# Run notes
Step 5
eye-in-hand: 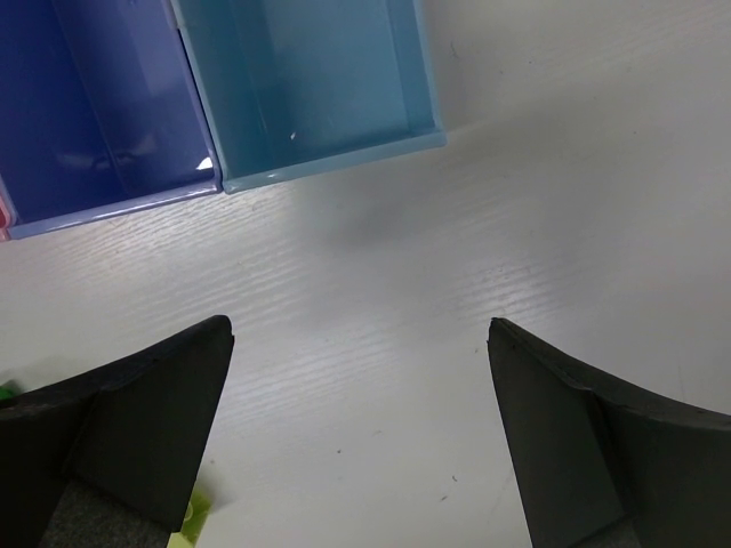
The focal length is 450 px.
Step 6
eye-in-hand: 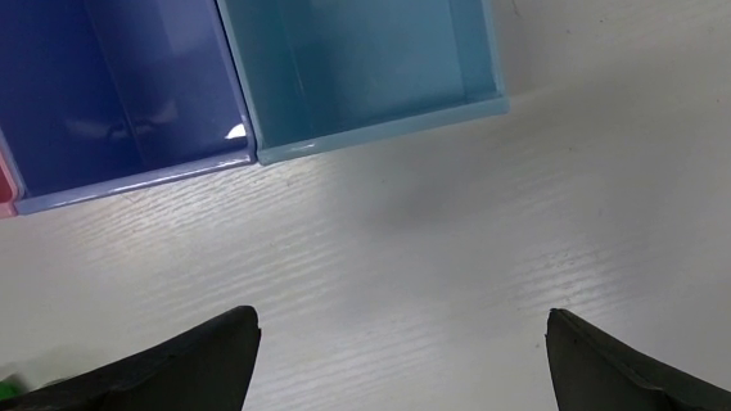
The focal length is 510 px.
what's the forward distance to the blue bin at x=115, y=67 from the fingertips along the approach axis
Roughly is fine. The forward offset of the blue bin at x=115, y=67 from the gripper's fingertips along the approach axis is 11 cm.
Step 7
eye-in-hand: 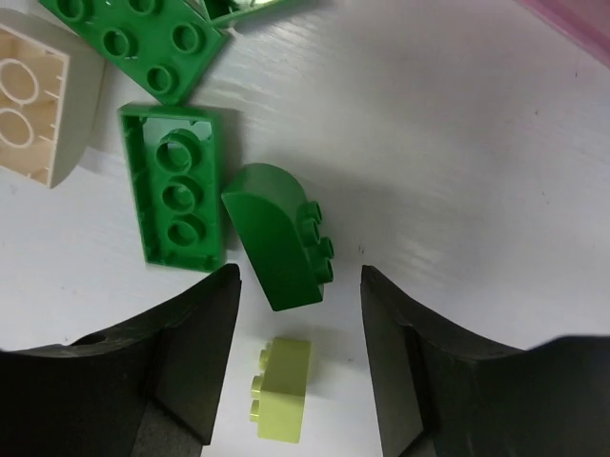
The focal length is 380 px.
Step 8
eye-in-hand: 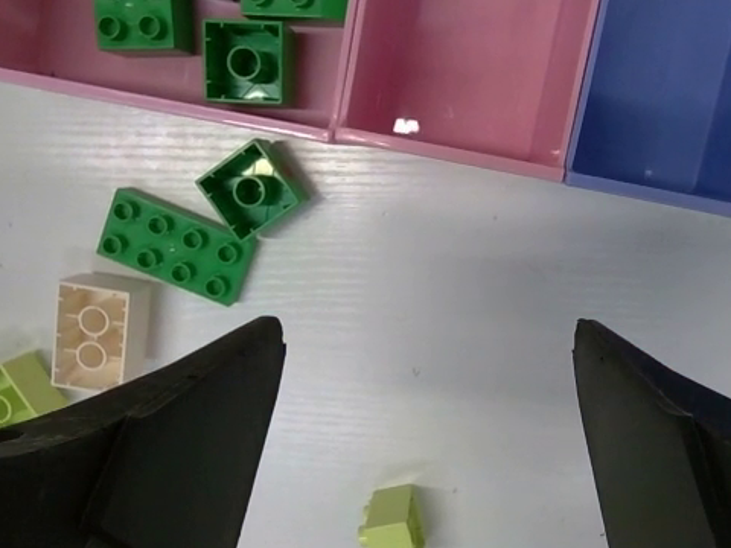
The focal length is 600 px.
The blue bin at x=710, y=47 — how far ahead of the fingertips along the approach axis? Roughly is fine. The forward offset of the blue bin at x=710, y=47 from the gripper's fingertips along the approach axis is 15 cm.
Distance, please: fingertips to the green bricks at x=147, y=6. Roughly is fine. Straight-line range from the fingertips to the green bricks at x=147, y=6: 18 cm.
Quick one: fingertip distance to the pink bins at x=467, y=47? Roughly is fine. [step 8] The Euclidean distance from the gripper fingertips to the pink bins at x=467, y=47 is 15 cm.
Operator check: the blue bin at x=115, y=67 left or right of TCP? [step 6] With respect to the fingers, the blue bin at x=115, y=67 is located on the left.
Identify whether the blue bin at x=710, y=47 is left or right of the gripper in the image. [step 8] To center on the blue bin at x=710, y=47, the arm must translate right.
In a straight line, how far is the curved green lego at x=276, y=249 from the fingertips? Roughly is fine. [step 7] The gap from the gripper tips to the curved green lego at x=276, y=249 is around 3 cm.
